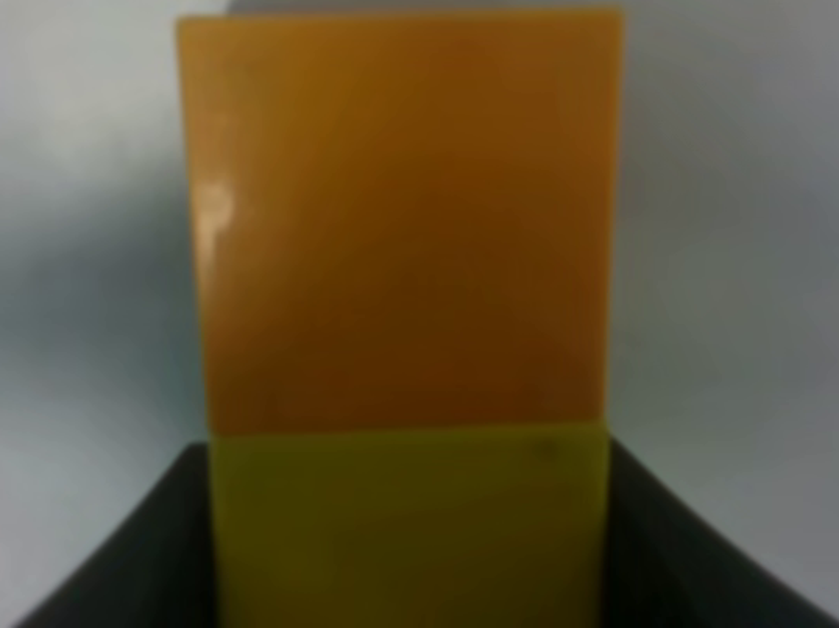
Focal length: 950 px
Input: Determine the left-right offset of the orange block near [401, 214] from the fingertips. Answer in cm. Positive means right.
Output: +0.2
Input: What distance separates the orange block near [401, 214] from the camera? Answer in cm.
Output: 10.0
